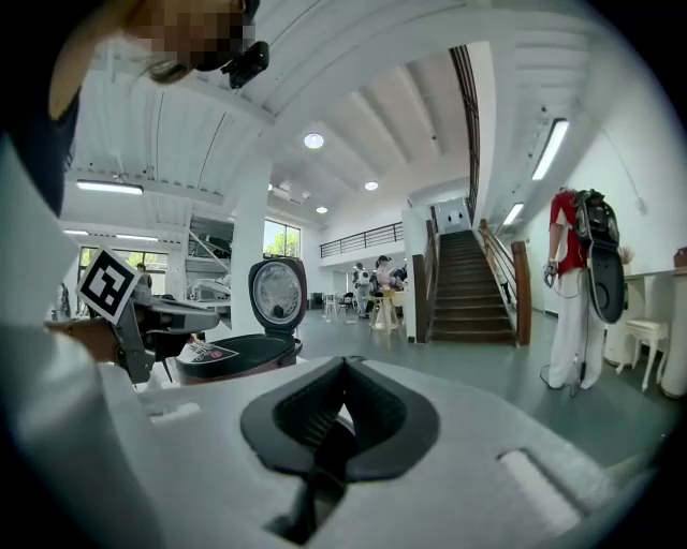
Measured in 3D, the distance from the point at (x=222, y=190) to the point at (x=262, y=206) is 1.669 m.
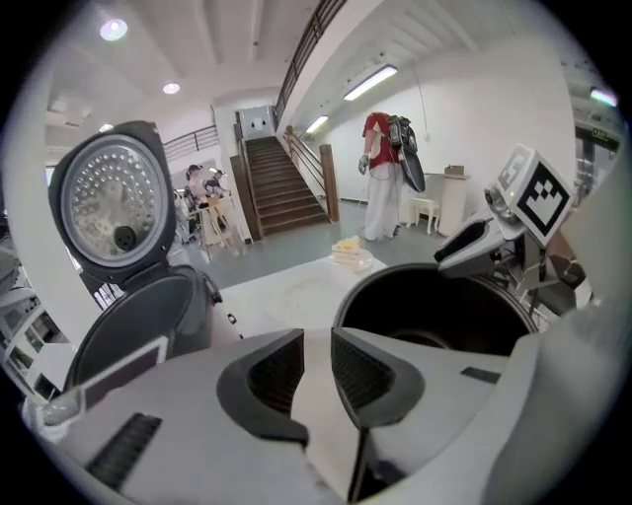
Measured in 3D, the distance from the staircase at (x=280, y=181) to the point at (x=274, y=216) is 1.119 m.
